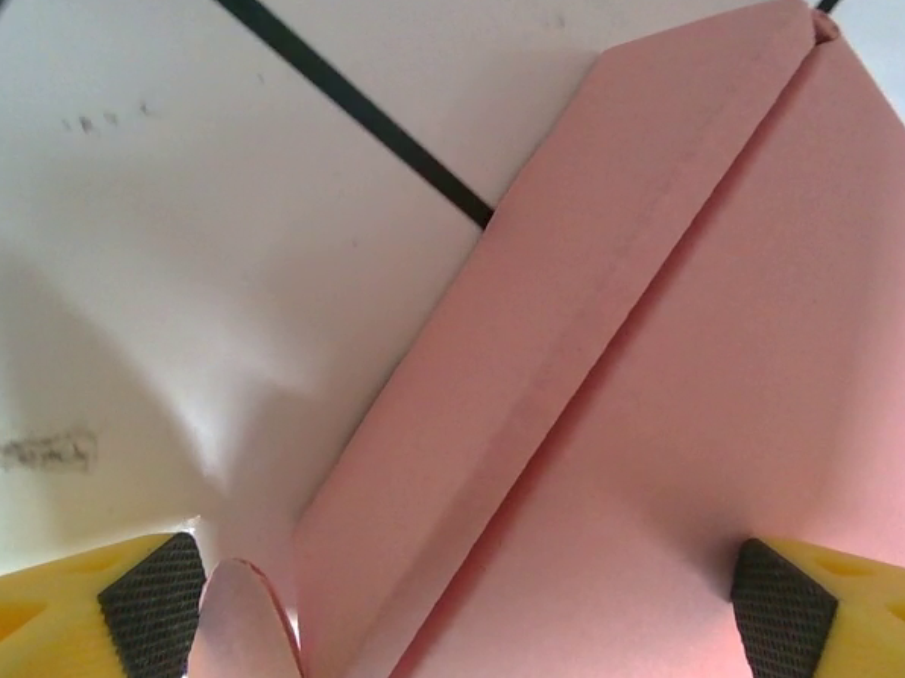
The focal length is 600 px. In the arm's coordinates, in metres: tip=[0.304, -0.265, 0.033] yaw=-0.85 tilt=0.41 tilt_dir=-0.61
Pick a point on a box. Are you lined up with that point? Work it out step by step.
Box: at (690, 358)
Going straight down, the gripper lands at: (467, 563)
Offset right in the image ~ 0.027 m
Offset up in the image ~ 0.035 m
Image right, in the arm's axes = (cos(yaw), sin(yaw)) = (cos(-0.85), sin(-0.85)) = (0.660, -0.751)
Image up, in the arm's axes = (-sin(yaw), cos(yaw)) = (0.751, 0.660)
Move = offset right * image right + offset up * image up = 0.027 * (0.660, -0.751) + 0.035 * (0.751, 0.660) = (0.044, 0.003) m
Goal = tip + move = (0.304, -0.265) + (0.044, 0.003) = (0.348, -0.262) m
Length of the move = sqrt(0.044**2 + 0.003**2) = 0.044 m
Lined up (within 0.02 m)? 0.044 >= 0.02, so no
